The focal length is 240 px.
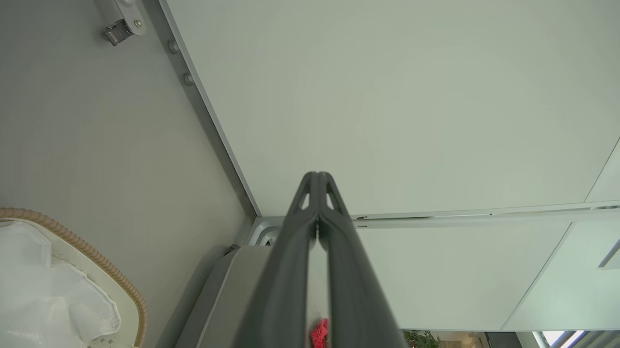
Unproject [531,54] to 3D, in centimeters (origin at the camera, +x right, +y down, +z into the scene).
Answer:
(49.1, -24.7, 50.3)

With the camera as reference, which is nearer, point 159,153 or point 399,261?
point 159,153

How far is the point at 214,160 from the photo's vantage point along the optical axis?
81.4 centimetres

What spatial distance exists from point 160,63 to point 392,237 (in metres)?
0.961

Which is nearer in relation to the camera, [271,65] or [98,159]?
[98,159]

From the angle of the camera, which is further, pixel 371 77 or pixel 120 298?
pixel 371 77

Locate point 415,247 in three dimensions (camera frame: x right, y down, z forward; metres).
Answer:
(0.424, 0.331, 0.945)

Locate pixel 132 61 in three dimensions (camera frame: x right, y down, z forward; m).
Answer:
(-0.414, -0.244, 0.538)

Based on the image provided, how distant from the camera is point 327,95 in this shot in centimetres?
63.4

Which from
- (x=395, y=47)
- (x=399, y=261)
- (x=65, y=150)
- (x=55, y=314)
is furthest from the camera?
(x=399, y=261)

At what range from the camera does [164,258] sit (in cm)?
58.8

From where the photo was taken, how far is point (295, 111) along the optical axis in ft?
2.209

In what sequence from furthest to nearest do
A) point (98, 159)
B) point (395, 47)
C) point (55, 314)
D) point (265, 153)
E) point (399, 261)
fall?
point (399, 261)
point (265, 153)
point (395, 47)
point (98, 159)
point (55, 314)

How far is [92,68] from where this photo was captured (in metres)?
0.451

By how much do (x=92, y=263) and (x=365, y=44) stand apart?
64.3cm

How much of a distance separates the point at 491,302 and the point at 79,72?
1708 mm

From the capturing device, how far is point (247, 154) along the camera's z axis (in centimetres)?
79.1

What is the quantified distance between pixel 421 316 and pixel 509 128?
1.154 metres

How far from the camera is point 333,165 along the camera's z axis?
0.770 metres

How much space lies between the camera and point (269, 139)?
2.445 ft

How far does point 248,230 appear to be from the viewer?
100.1cm

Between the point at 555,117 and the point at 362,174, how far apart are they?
521 mm

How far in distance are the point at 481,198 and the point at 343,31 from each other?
26.92 inches
